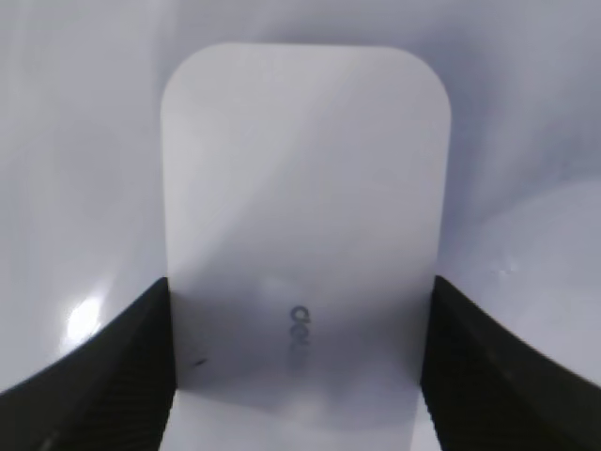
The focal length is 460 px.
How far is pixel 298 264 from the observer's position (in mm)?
104

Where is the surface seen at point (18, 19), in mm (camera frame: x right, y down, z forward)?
(-79, -52, 128)

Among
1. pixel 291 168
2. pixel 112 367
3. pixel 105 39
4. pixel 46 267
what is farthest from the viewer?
pixel 46 267

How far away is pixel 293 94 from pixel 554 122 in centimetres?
9.7

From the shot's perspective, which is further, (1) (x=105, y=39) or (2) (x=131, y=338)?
(1) (x=105, y=39)

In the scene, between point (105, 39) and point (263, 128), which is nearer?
point (263, 128)

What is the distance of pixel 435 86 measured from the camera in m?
0.096

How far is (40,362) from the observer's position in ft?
0.550

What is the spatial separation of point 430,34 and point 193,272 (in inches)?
3.74

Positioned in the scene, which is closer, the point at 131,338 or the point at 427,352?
the point at 131,338

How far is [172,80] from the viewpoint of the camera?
0.095m

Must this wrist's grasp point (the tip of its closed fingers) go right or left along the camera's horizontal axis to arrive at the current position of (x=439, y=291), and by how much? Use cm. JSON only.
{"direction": "right", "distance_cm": 3.2}

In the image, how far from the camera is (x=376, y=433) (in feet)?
0.388

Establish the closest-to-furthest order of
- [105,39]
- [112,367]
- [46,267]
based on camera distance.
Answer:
[112,367] → [105,39] → [46,267]

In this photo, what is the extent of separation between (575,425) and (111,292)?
0.141 m

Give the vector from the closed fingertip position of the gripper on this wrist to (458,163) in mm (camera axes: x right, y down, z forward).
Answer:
(52, -40, 28)

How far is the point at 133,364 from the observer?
86 mm

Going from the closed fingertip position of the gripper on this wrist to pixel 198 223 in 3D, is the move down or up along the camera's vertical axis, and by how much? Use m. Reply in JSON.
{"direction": "up", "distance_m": 0.022}

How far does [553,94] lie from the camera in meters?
0.144

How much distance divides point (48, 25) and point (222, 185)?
76 millimetres

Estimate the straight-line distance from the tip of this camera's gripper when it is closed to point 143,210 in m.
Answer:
0.062

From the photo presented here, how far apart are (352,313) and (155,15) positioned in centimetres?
9.6

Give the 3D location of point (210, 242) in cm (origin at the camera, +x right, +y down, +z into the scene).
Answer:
(-2.1, 0.8, 10.3)

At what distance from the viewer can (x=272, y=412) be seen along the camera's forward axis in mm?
116

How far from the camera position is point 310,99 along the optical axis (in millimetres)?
95

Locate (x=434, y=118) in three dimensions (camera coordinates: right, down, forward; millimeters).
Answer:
(28, -19, 97)

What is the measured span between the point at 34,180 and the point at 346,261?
10.4cm
